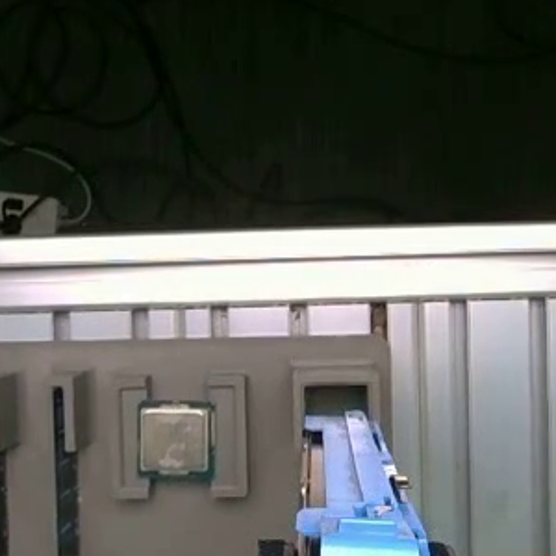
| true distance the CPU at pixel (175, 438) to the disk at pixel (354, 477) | 7 inches. |
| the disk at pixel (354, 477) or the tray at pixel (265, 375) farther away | The tray. |
